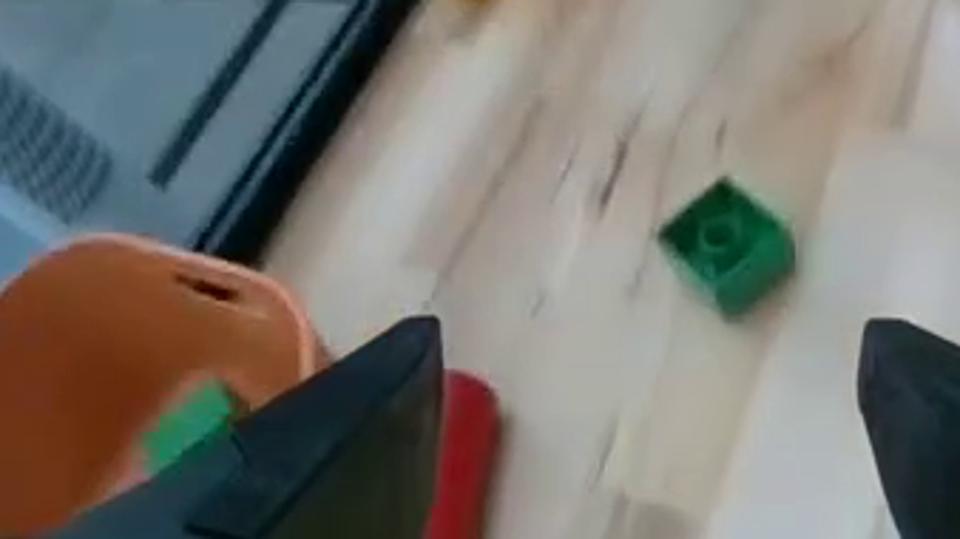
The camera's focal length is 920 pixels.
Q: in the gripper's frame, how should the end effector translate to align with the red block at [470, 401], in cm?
left: 4.4 centimetres; down: 10.3 centimetres
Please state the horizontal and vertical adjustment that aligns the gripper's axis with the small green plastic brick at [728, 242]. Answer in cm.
right: 4.0 centimetres; down: 6.0 centimetres
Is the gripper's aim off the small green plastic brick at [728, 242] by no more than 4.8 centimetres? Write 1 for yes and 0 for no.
0
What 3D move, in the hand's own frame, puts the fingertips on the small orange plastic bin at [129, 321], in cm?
left: 17.2 centimetres; down: 9.7 centimetres; forward: 20.0 centimetres
